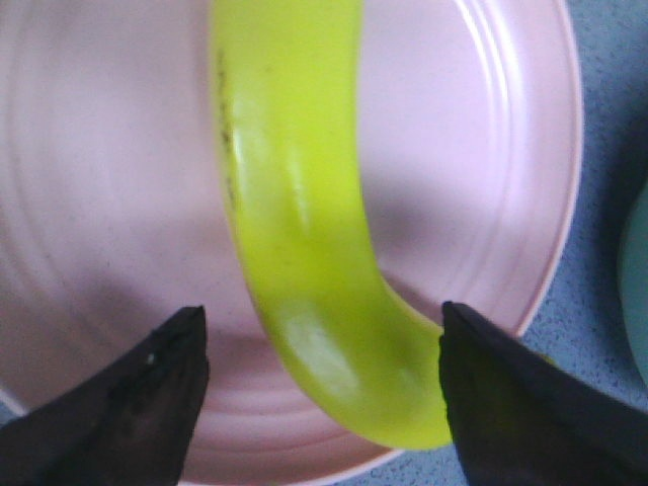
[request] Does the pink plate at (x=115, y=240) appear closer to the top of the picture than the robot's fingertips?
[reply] Yes.
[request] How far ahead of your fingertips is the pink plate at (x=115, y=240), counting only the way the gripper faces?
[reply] Approximately 0.025 m.
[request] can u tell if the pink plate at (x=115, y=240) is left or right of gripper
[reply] For the pink plate at (x=115, y=240), it's left.
